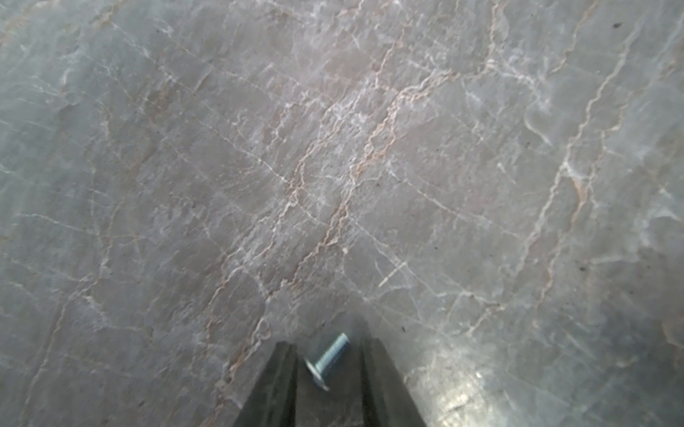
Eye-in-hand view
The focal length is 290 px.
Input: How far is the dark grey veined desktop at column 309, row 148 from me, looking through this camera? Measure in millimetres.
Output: roughly 105mm
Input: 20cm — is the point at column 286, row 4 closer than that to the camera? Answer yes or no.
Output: yes
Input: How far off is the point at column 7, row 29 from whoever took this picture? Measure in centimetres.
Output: roughly 10.6cm
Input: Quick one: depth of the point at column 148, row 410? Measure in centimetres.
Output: roughly 9.8cm
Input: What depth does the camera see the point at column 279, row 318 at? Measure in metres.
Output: roughly 0.101m
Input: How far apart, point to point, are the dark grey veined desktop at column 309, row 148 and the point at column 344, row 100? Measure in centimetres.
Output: roughly 2.2cm
